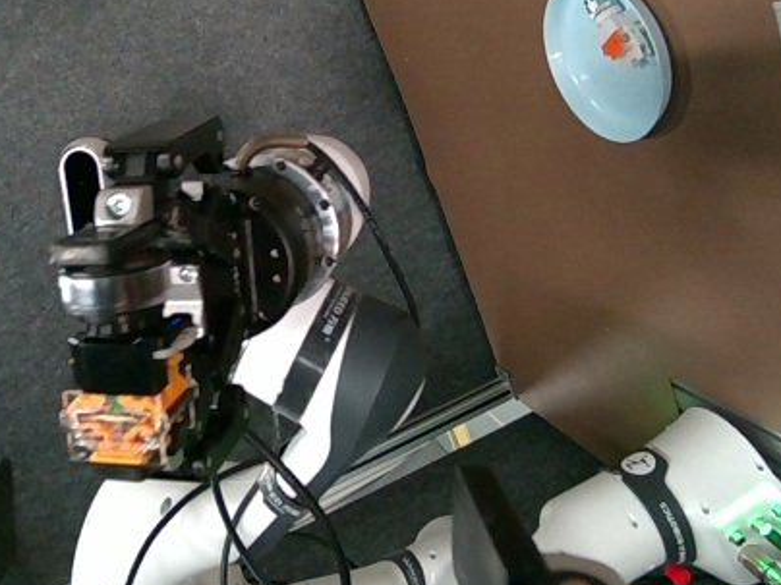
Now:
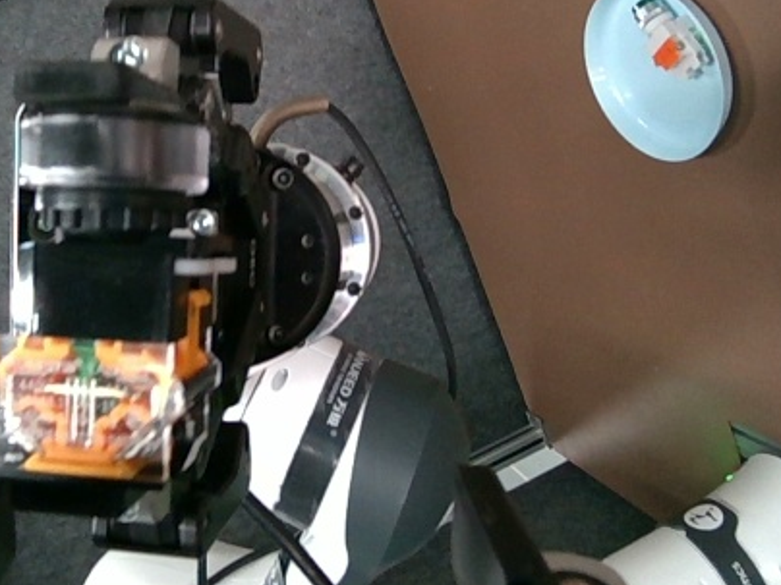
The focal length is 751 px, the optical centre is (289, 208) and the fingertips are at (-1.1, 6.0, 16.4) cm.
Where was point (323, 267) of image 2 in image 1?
[289, 270]
